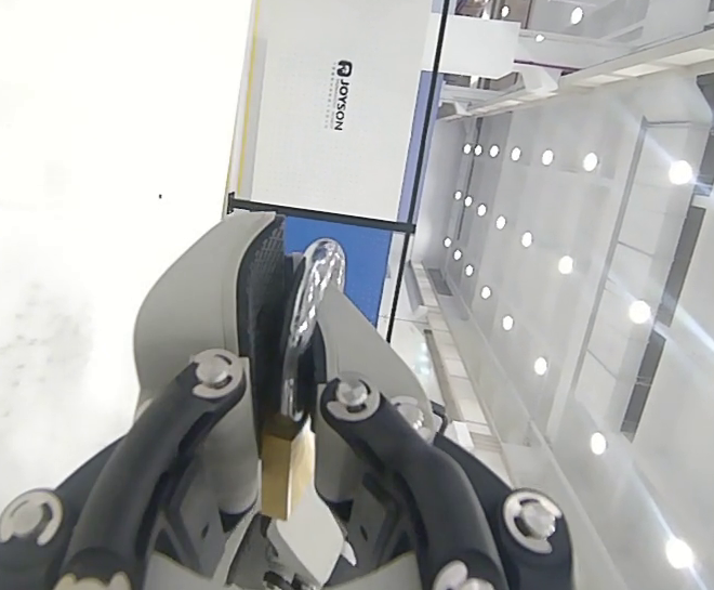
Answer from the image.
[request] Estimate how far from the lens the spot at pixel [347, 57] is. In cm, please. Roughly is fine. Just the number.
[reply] 294
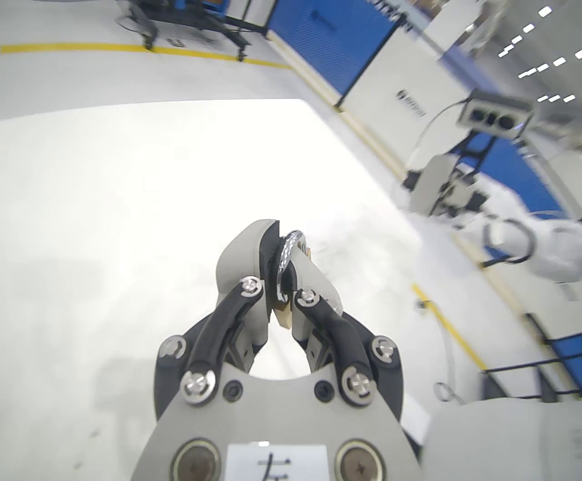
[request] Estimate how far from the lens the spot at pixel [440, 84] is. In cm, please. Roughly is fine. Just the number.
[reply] 222
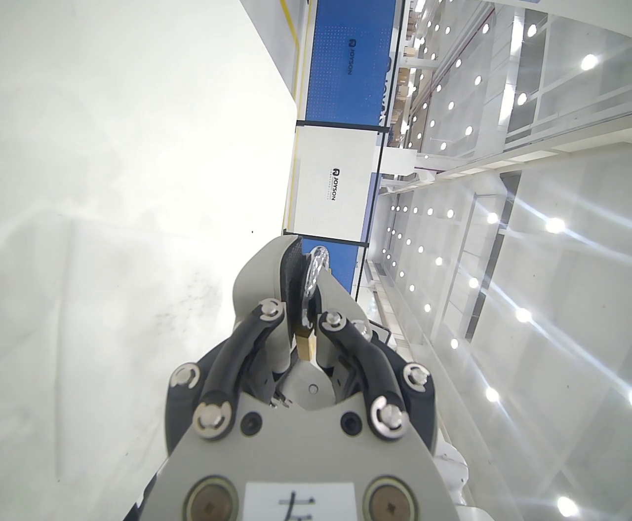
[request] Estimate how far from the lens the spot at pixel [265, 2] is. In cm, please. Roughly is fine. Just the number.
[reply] 165
